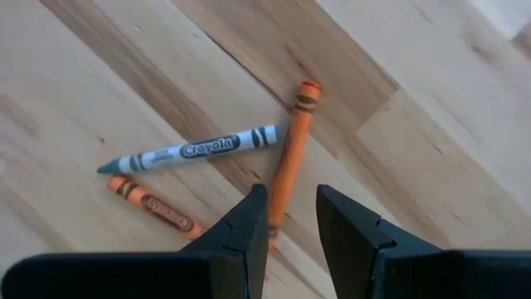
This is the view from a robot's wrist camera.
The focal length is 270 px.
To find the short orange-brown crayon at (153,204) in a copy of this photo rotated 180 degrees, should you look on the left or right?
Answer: Right.
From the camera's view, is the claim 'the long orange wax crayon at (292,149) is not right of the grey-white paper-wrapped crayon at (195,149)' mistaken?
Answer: Yes.
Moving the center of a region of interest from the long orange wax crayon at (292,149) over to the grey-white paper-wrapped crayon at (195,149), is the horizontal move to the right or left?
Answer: Left.
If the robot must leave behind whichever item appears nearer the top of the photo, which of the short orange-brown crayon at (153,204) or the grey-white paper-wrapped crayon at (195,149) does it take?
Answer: The short orange-brown crayon.
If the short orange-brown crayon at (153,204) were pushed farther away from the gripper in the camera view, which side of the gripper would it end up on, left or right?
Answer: Left.
